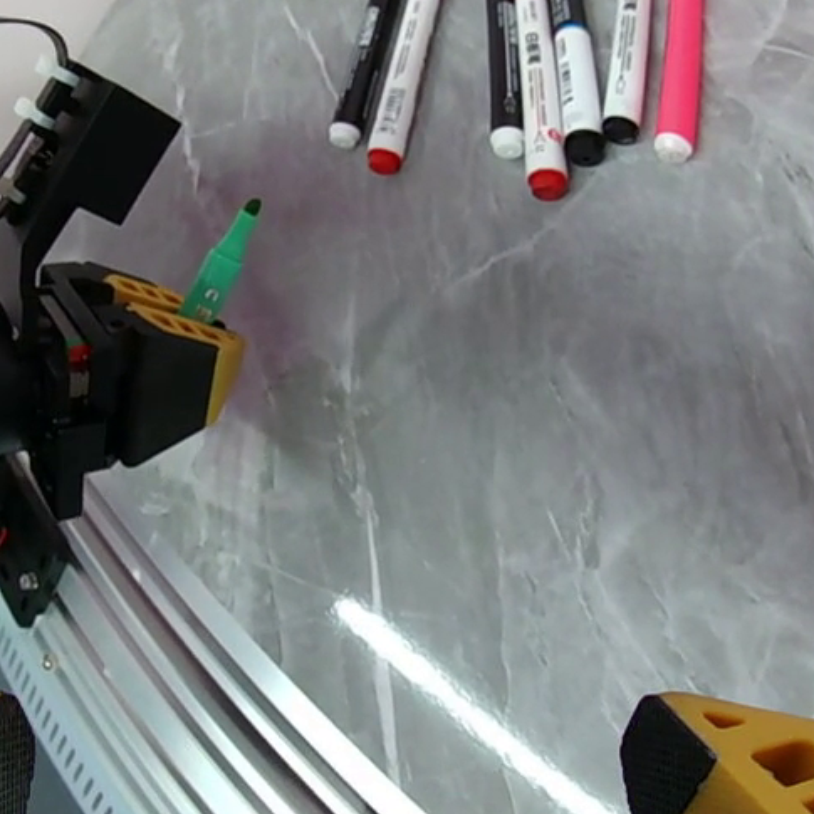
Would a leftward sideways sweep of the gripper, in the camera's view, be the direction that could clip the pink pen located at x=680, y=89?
no
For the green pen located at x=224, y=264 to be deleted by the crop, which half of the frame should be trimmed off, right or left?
left
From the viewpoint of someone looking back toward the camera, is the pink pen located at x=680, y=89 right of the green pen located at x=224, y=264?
no
